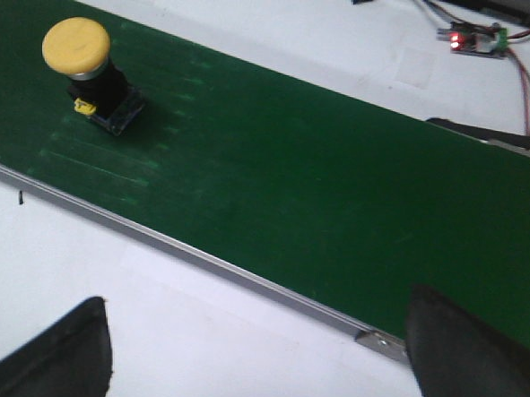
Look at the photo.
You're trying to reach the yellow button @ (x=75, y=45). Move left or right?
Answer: Left.
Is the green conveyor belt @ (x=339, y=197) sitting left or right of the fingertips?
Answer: Right.
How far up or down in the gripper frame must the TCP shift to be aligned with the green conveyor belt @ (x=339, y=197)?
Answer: Down by 0.028 m.
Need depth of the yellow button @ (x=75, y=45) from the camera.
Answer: About 0.246 m.
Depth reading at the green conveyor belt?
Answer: About 0.293 m.
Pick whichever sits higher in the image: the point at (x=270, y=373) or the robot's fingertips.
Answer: The robot's fingertips.
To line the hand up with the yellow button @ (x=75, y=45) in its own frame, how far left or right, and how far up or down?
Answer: Left by 0.103 m and up by 0.067 m.
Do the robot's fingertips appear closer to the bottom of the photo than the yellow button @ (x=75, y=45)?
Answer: Yes.
